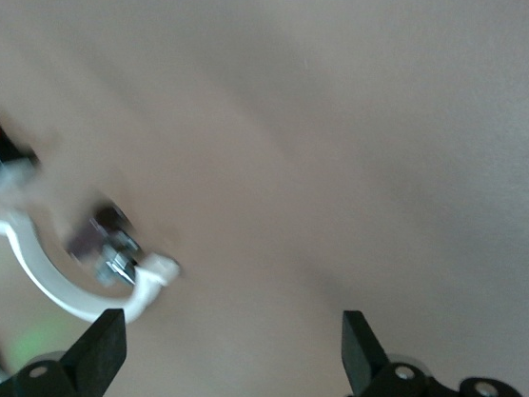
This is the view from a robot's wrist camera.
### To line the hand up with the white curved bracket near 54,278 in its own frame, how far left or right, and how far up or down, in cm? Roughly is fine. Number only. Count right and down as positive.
(-21, 5)

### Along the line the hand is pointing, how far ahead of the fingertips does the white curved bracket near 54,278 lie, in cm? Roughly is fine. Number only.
23

